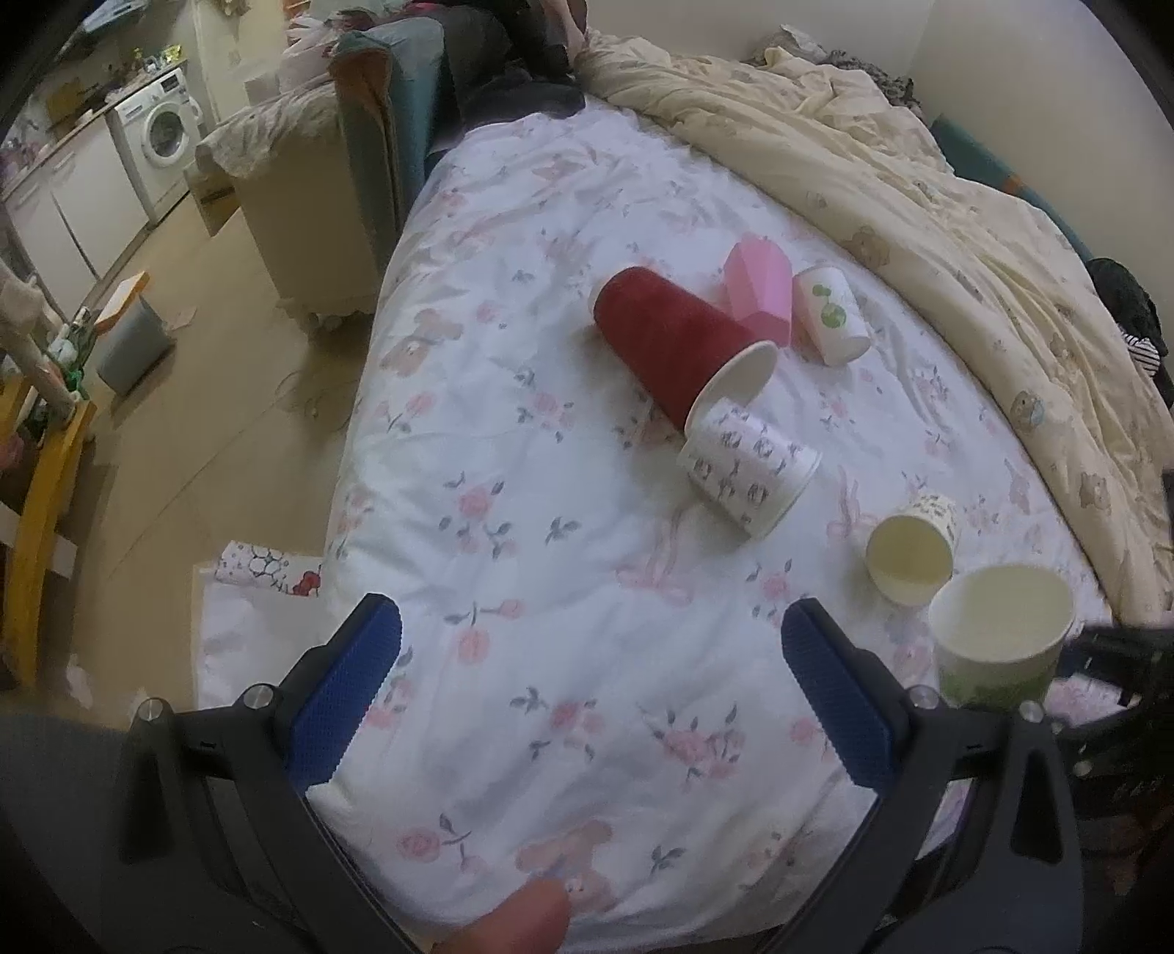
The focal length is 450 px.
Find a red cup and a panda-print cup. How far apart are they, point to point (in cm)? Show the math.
Red cup: at (690, 356), depth ≈ 26.5 cm
Panda-print cup: at (752, 468), depth ≈ 24.3 cm
Offset in the image plane ≈ 7.5 cm
Depth offset = 26.5 - 24.3 = 2.2 cm
Distance = √(offset in the image plane² + depth offset²) = √(7.5² + 2.2²) = 7.8 cm
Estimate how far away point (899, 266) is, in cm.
42.1
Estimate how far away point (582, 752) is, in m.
0.20
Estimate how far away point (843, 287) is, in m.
0.35
